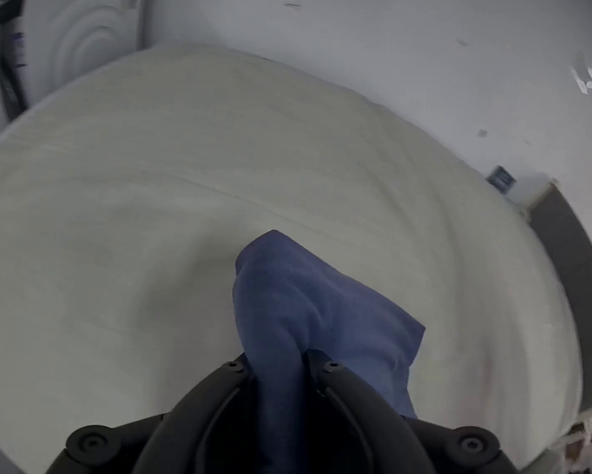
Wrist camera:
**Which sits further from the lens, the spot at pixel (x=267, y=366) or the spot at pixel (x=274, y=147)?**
The spot at pixel (x=274, y=147)

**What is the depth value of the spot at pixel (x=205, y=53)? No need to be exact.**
623 mm

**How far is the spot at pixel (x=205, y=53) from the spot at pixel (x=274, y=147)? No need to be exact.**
624 mm

